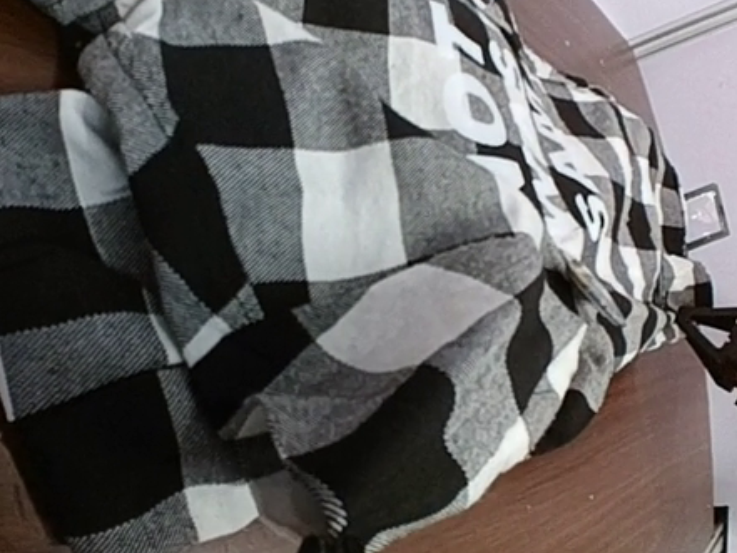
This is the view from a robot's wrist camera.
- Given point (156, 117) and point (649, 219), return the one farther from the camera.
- Point (649, 219)
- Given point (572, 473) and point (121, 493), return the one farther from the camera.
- Point (572, 473)
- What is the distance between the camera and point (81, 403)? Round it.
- Roughly 0.11 metres
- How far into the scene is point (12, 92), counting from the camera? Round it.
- Roughly 0.13 metres
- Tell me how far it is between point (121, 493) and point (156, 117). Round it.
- Roughly 0.09 metres
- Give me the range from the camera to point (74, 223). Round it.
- Roughly 0.12 metres
